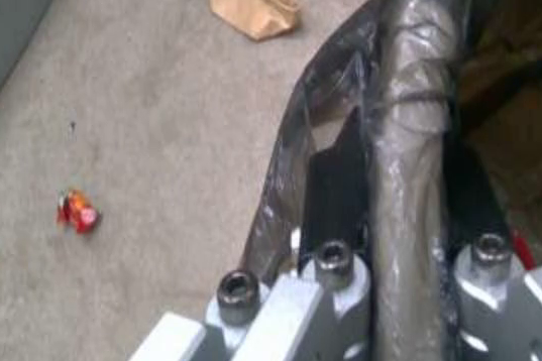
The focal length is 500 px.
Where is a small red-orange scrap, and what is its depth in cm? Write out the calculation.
Pixel: (78, 210)
Edge pixels: (58, 202), (97, 222)
Size in pixels = √((97 − 58)² + (222 − 202)²) = 44 px
Real size ≈ 5.8 cm
Depth = focal length × real size ÷ size in pixels = 500 × 5.8 ÷ 44 = 65.9 cm
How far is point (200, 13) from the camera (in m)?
0.833
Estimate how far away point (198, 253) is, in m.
0.618
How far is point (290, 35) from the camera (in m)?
0.795
